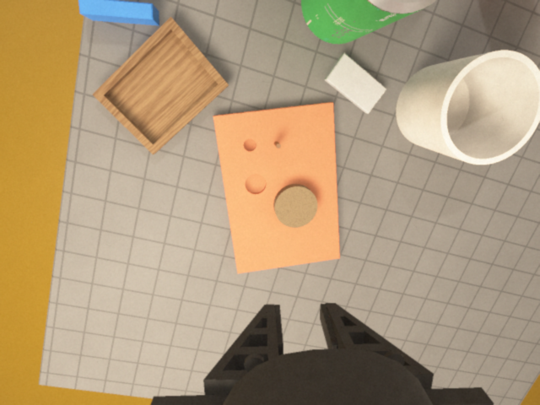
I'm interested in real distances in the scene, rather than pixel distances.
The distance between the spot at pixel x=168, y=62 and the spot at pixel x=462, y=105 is 27.5 centimeters.
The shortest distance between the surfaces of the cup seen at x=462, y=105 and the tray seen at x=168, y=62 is 15.8 centimeters.
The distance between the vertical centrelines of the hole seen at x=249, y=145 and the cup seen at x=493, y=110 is 18.2 centimeters.
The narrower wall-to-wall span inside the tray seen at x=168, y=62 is 5.4 centimeters.
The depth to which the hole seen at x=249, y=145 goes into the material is 0.5 centimeters.
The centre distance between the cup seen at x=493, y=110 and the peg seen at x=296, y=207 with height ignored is 16.4 centimeters.
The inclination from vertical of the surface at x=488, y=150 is 2°.
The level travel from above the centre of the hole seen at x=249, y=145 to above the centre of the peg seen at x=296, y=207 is 7.3 centimeters.
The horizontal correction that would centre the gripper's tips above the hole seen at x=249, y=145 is 4.2 centimeters.
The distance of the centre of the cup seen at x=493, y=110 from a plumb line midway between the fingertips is 18.5 centimeters.
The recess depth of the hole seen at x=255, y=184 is 0.4 centimeters.
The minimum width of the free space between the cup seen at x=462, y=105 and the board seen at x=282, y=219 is 6.3 centimeters.
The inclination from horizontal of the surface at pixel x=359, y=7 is 90°.
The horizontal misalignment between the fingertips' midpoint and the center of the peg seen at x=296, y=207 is 3.7 centimeters.
